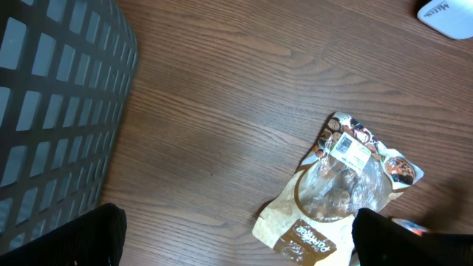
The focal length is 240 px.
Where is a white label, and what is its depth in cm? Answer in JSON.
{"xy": [350, 152], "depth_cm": 34.6}
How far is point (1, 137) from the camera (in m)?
0.140
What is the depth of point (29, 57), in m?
0.144
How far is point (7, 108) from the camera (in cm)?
13.8
